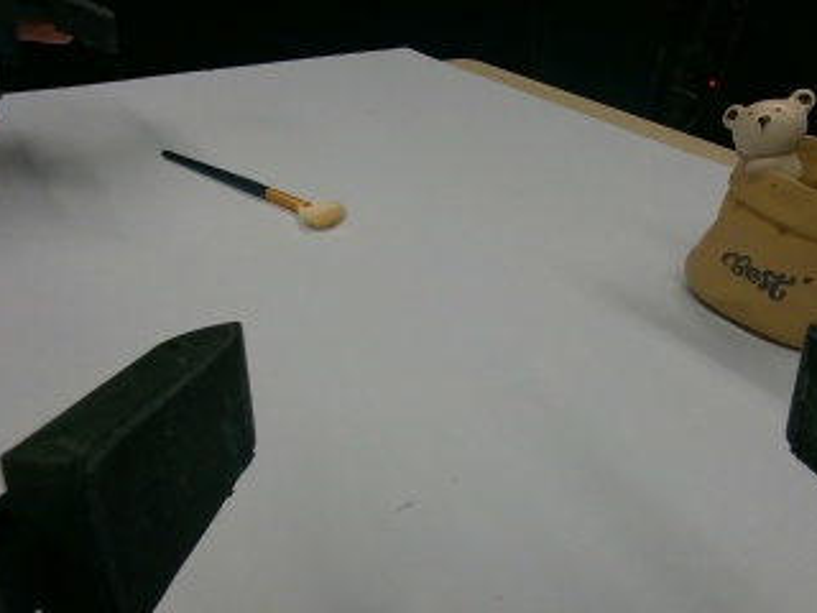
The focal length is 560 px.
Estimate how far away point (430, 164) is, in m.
0.413
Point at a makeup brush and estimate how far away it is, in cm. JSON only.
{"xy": [320, 213], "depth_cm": 32.5}
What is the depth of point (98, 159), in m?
0.386
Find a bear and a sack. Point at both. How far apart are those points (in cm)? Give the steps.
Bear: pixel (767, 123), depth ~ 22.7 cm
Sack: pixel (790, 261), depth ~ 23.9 cm
Offset across the image ~ 5.8 cm
Depth offset = 23.9 - 22.7 = 1.2 cm
Distance = sqrt(offset across the image**2 + depth offset**2) = sqrt(5.8**2 + 1.2**2) = 5.9 cm
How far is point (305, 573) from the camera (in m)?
0.162
